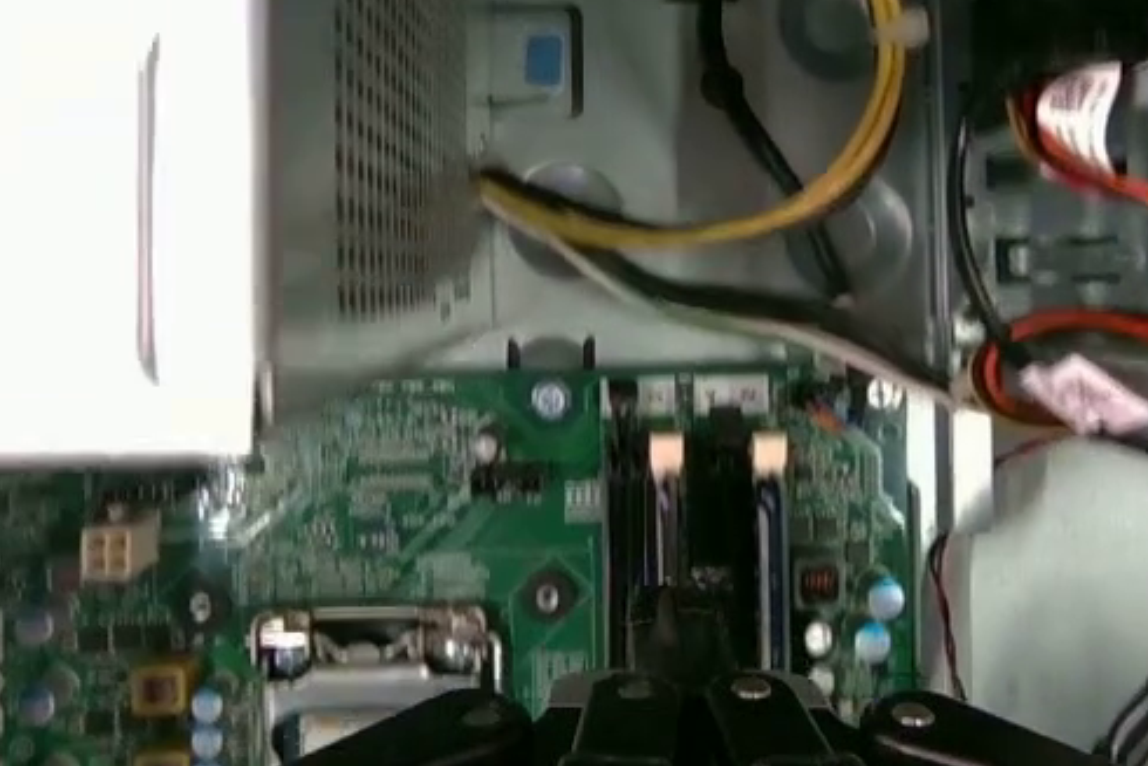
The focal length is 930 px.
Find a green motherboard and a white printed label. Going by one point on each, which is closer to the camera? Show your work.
Green motherboard: at (101, 640), depth ≈ 19.8 cm
White printed label: at (1076, 106), depth ≈ 15.1 cm
Depths: 15.1 < 19.8
Closer: white printed label
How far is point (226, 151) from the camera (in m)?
0.06
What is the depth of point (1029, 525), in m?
0.22
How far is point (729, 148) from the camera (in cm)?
21.7
